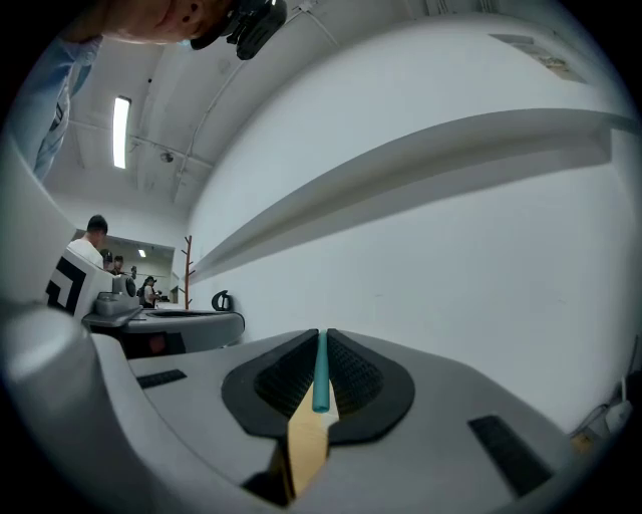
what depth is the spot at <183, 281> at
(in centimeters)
approximately 241 cm

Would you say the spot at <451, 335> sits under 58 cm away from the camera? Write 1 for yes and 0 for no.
1

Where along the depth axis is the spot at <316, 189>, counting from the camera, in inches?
approximately 22 in

